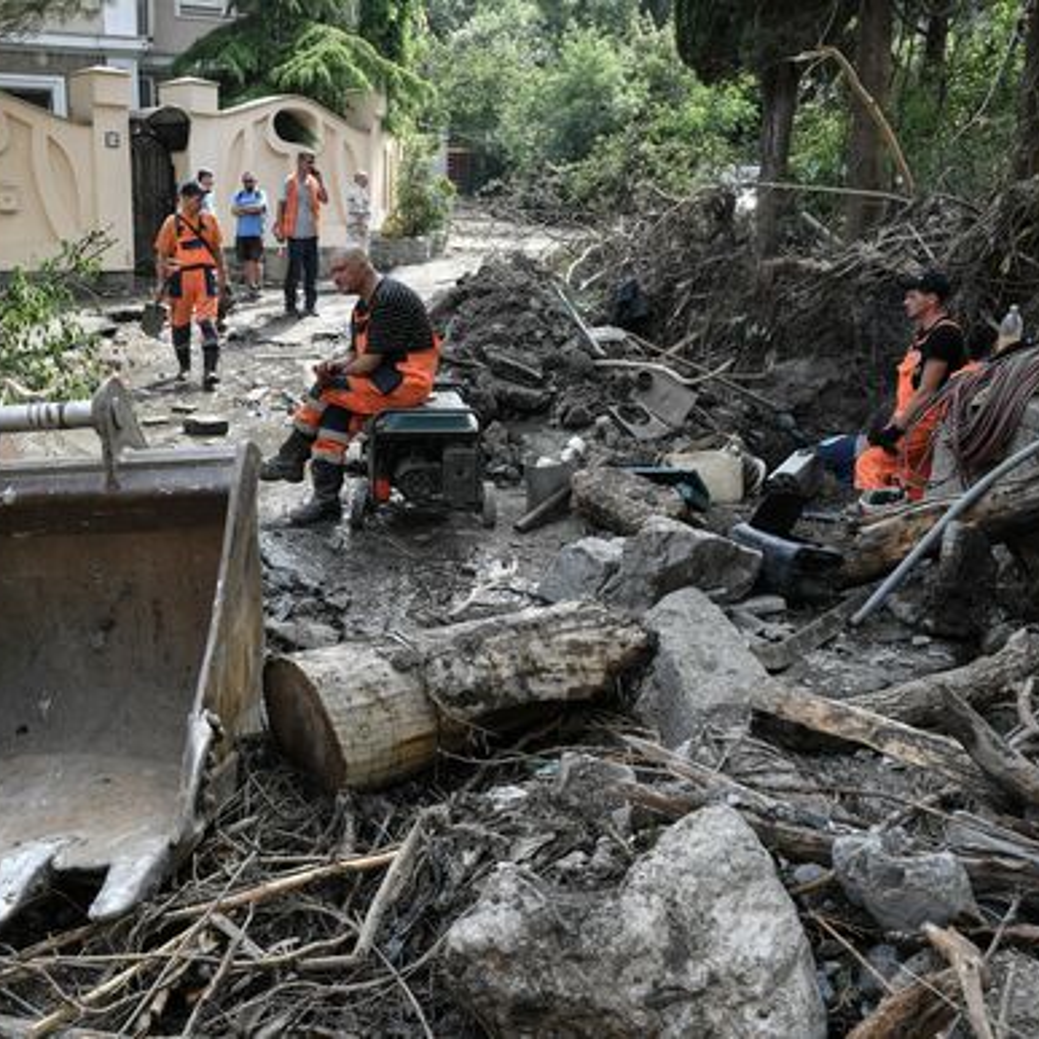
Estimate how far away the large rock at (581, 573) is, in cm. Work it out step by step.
Endpoints: (540, 594), (624, 538)
Real span: about 44.4 cm
Span in pixels = sqrt((624 - 540)^2 + (594 - 538)^2) = 101 px
Focal length: about 1270 px
Depth = focal length * real span / span in pixels = 1270 * 44.4 / 101 = 558.3 cm
